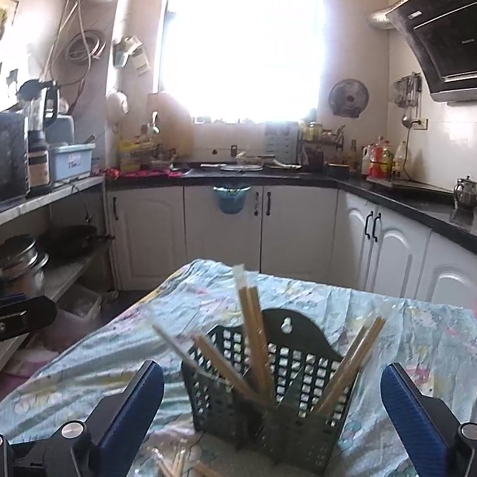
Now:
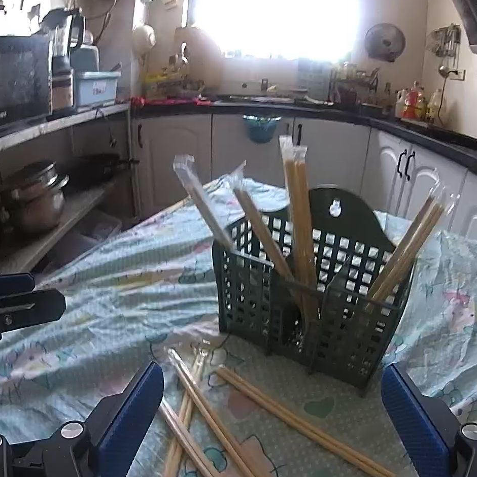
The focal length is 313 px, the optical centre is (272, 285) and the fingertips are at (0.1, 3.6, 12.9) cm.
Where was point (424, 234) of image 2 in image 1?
[366, 344]
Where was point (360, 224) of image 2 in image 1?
[309, 339]
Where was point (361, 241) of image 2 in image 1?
[312, 353]
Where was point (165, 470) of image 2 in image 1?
out of view
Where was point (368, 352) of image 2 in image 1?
[323, 445]
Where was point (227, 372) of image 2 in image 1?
[202, 467]
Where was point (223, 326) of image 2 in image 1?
[197, 425]
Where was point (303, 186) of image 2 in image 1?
[256, 308]
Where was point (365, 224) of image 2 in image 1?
[314, 339]
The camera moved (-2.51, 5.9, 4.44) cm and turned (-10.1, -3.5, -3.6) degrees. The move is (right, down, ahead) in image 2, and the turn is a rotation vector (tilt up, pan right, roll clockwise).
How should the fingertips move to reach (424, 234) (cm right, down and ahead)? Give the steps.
Same point in image 1: (366, 344)
Lens distortion: too large to triangulate
Depth by eye: about 25.5 cm
Right of the camera: about 13.7 cm
Down from the camera: about -4.5 cm
Offset = (right, down, depth) - fingertips = (13.7, -4.5, 25.5) - (0.1, 3.6, 12.9) = (13.6, -8.1, 12.6) cm
Between the fingers? no
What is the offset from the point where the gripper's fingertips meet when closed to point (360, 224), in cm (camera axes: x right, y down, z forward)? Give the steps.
Same point in image 1: (309, 339)
Lens distortion: too large to triangulate
Depth by eye: about 28.0 cm
Right of the camera: about 8.2 cm
Down from the camera: about -5.7 cm
Offset = (right, down, depth) - fingertips = (8.2, -5.7, 28.0) - (0.1, 3.6, 12.9) = (8.1, -9.3, 15.1) cm
Between the fingers? no
